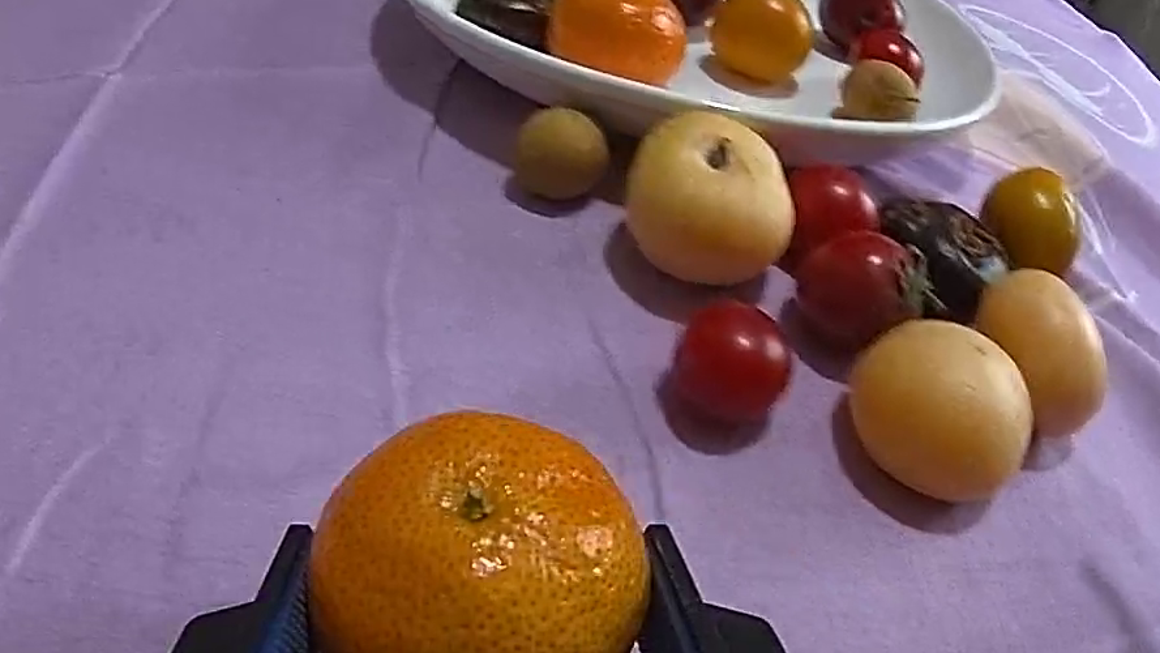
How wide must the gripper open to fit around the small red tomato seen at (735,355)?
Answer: Somewhere near 26 millimetres.
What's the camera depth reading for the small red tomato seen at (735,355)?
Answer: It's about 165 millimetres away.
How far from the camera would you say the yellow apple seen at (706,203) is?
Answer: Around 188 millimetres.
